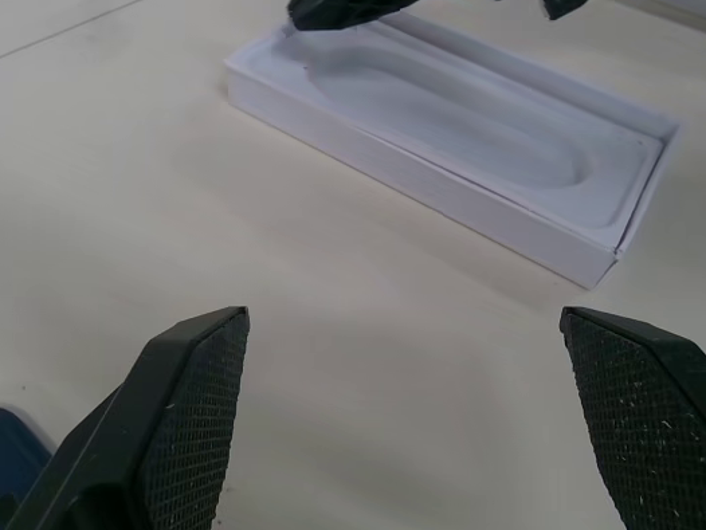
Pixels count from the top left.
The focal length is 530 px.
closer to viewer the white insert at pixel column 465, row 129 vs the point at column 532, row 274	point at column 532, row 274
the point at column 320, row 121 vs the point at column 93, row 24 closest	point at column 320, row 121
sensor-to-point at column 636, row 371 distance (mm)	76
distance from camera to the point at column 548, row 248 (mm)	187
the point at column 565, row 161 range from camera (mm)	216
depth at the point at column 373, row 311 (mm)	172
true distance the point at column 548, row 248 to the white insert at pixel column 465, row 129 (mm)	71
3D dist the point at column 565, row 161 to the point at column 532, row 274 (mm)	56
